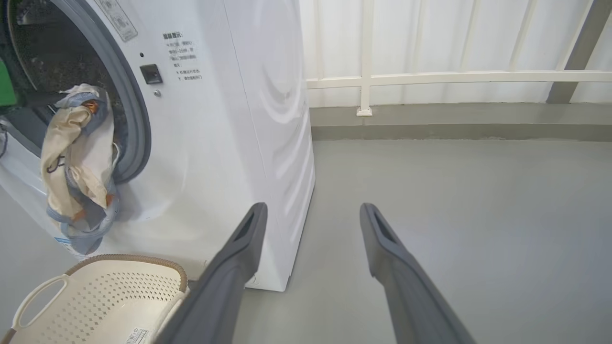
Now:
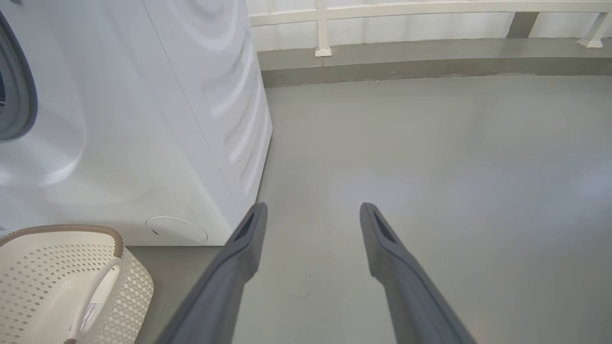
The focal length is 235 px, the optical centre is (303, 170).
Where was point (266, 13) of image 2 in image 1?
[316, 79]
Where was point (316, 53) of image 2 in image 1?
[358, 113]
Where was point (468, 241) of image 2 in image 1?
[513, 314]
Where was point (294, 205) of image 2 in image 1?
[334, 257]
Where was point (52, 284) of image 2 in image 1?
[111, 307]
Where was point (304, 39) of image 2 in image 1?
[346, 99]
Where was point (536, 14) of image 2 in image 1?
[576, 83]
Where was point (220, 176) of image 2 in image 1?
[276, 227]
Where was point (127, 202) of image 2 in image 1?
[196, 242]
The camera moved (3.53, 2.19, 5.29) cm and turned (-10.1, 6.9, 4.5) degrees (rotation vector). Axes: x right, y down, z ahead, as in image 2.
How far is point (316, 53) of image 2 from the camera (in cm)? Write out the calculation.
In image 1: (358, 113)
Lens distortion: small
Without the rotation = (358, 113) rotated by (10.1, -6.9, -4.5) degrees = (325, 65)
Shift in y = 65 - 53 = 12 px
Pixels from centre = 65 - 170 = -105 px
Depth = (focal length * move down - pixels from centre * move ahead) / shift = (235 * 2.19 - (-105) * 5.29) / 12 = (514.65 - (-555.45)) / 12 = 1070.1 / 12 = 89.2 cm
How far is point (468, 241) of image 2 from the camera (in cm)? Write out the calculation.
In image 1: (513, 314)
Lens distortion: too large to triangulate
Depth ~ 41.6 cm
